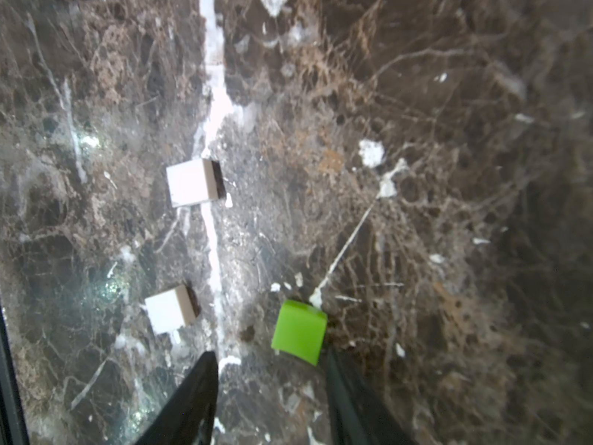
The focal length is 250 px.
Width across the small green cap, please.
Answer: 1.8 cm
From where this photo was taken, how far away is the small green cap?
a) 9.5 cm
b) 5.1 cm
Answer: a
